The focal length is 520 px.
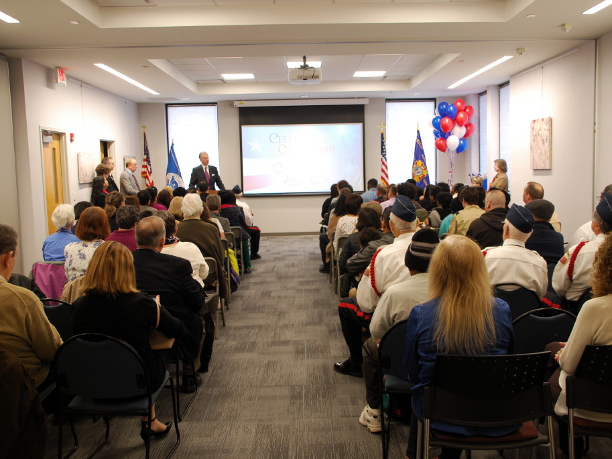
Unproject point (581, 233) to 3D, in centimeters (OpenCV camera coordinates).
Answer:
(226, 3, 417)

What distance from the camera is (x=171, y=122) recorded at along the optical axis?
12.5m

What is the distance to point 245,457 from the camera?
2830 mm

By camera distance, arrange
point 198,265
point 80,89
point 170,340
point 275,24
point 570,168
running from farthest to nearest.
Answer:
1. point 80,89
2. point 570,168
3. point 275,24
4. point 198,265
5. point 170,340

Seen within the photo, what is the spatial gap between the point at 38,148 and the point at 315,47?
163 inches

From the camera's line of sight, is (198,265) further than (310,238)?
No

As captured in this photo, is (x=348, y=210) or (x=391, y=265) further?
(x=348, y=210)

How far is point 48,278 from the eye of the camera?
12.8 ft

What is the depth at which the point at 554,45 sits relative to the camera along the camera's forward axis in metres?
7.06

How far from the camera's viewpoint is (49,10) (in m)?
5.06

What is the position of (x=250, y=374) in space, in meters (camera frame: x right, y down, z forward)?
(-0.43, 1.12, 4.00)

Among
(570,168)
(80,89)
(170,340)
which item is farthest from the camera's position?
(80,89)

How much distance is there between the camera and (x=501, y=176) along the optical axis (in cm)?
867

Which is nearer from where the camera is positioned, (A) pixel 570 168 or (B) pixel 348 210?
(B) pixel 348 210

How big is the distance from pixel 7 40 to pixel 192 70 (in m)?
3.46

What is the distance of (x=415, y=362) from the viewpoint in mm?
2069

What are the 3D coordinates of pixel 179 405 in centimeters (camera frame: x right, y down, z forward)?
(-84, 118, 349)

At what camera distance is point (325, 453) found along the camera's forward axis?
285 centimetres

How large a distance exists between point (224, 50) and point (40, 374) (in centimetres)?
544

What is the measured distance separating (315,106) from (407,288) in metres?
10.0

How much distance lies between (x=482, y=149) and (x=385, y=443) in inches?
405

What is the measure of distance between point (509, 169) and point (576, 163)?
2.49 metres

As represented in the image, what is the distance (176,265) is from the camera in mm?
3189
